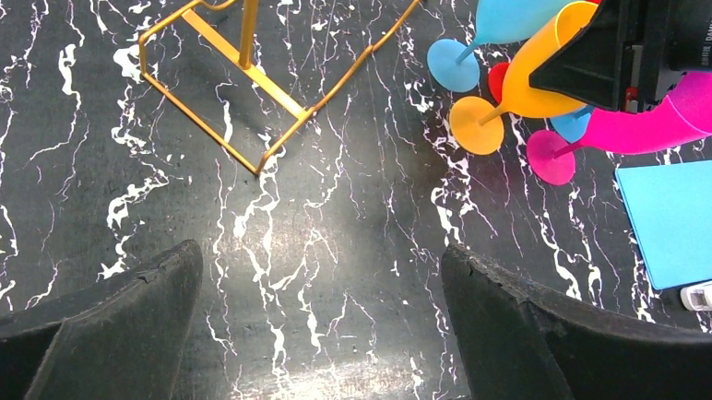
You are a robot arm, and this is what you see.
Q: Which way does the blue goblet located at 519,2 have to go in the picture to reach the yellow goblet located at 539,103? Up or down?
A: Down.
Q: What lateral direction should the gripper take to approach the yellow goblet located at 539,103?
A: Right.
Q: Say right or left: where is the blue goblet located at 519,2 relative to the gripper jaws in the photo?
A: Right.
